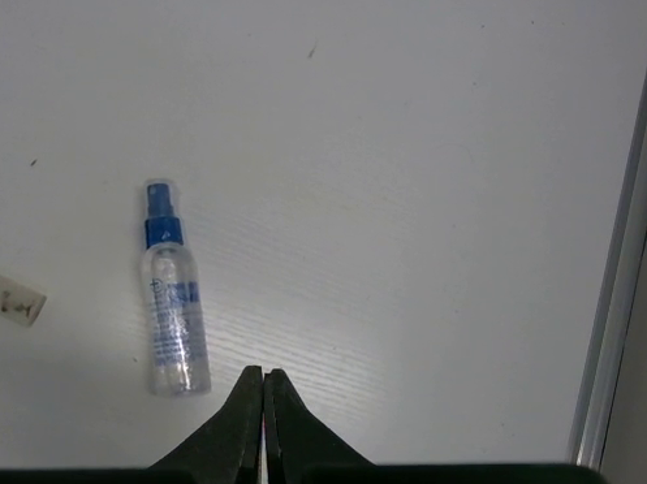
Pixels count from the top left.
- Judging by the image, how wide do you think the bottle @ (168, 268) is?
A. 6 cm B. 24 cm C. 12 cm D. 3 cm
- D.
